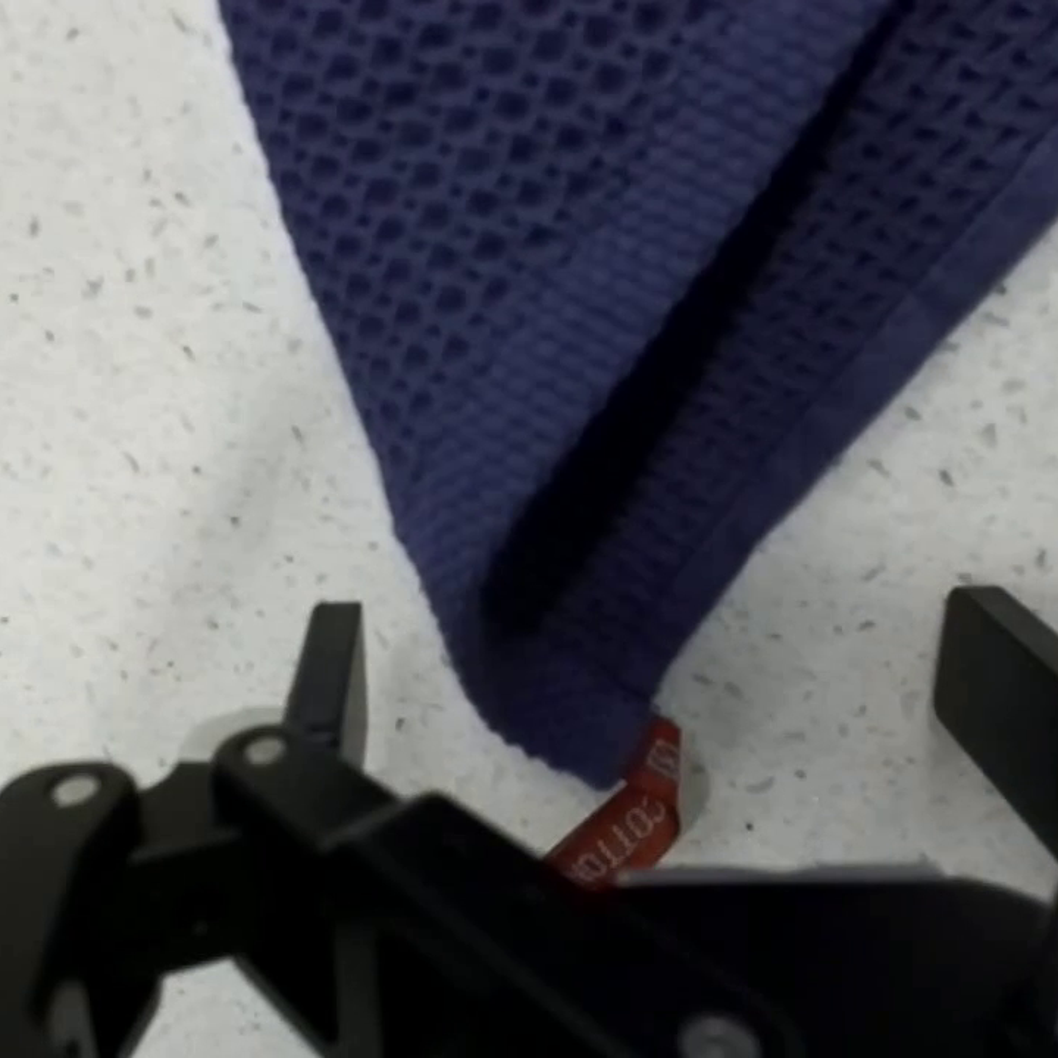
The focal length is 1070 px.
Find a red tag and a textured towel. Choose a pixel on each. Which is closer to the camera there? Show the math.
Red tag: pixel (622, 839), depth ≈ 18.0 cm
Textured towel: pixel (660, 210), depth ≈ 13.0 cm
Depths: 13.0 < 18.0
Answer: textured towel
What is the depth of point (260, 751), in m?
0.112
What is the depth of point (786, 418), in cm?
15.2
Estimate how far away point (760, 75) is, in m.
0.125
